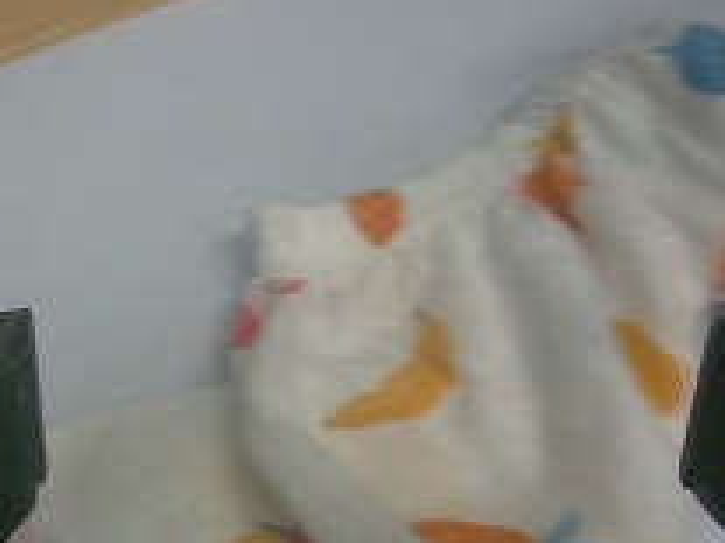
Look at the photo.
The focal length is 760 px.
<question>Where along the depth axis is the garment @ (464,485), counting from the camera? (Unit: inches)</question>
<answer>7.0 inches</answer>
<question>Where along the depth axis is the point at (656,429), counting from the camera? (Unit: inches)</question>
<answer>7.3 inches</answer>
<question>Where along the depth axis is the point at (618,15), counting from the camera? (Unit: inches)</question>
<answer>12.0 inches</answer>
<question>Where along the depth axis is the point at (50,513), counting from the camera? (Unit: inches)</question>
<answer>6.3 inches</answer>
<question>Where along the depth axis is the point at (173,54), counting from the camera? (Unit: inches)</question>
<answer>10.3 inches</answer>
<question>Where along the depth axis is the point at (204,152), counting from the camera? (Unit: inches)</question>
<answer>9.2 inches</answer>
